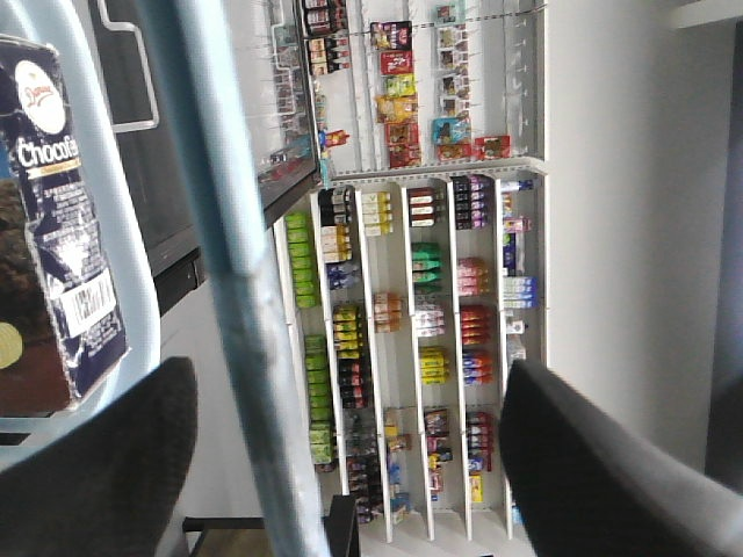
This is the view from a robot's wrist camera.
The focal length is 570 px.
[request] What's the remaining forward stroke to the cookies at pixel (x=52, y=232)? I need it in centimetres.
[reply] Around 8.2 cm forward.
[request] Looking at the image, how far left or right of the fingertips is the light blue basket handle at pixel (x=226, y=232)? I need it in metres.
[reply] 0.018 m to the left.
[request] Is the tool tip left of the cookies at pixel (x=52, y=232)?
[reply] no
